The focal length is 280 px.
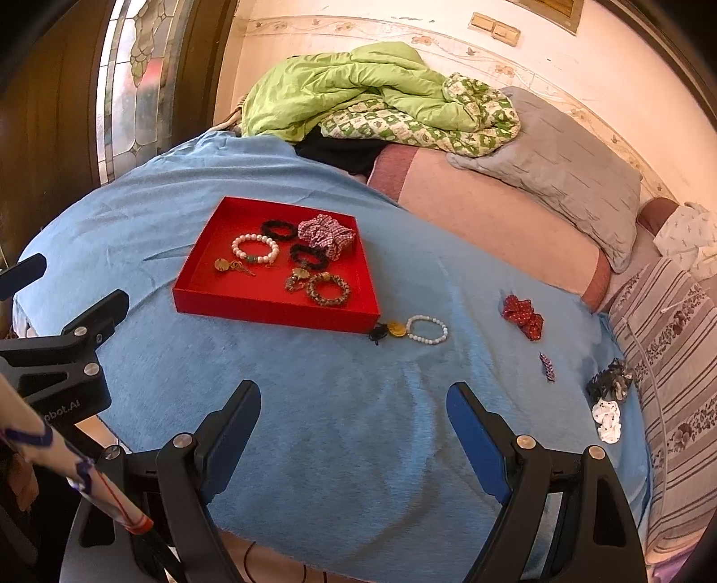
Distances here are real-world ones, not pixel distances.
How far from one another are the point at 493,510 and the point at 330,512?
0.167m

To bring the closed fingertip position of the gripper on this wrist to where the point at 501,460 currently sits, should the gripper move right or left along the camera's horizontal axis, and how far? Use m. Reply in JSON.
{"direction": "right", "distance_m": 0.043}

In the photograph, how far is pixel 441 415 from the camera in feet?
0.895

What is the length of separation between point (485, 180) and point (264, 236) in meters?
0.576

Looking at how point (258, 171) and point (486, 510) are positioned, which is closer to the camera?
point (486, 510)

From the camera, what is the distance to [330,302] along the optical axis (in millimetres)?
340

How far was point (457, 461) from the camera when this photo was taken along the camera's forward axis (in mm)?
238

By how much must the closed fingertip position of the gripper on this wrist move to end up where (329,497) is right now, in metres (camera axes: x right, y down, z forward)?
(-0.021, 0.119, 0.060)

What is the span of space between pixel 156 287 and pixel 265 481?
10.19 inches

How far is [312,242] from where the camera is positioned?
413mm

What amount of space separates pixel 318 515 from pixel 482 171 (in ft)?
2.523

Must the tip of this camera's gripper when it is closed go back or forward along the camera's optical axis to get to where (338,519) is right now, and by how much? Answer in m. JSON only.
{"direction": "forward", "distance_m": 0.047}

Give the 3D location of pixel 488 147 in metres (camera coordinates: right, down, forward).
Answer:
(0.352, -0.422, 0.564)

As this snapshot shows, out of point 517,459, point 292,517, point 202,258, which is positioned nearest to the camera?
point 517,459

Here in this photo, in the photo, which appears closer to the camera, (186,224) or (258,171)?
(186,224)

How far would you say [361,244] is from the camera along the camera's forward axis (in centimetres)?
41.3

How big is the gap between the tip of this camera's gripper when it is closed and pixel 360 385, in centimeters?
15.6

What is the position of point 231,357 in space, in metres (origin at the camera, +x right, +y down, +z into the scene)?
(-0.123, 0.048, 0.256)

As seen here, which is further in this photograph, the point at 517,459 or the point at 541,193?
the point at 541,193

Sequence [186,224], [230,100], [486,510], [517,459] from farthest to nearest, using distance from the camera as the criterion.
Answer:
[230,100], [186,224], [486,510], [517,459]

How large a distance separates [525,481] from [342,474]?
0.619 feet

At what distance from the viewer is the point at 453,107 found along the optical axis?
1.741 feet

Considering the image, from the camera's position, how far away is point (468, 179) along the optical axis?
0.621 m

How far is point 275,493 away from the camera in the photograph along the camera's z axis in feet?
0.589

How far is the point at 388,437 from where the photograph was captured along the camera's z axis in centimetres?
24.1

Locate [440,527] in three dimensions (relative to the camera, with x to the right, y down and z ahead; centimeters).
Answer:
(7.9, 19.8, 18.3)

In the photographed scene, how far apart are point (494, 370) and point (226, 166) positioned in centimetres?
68.9
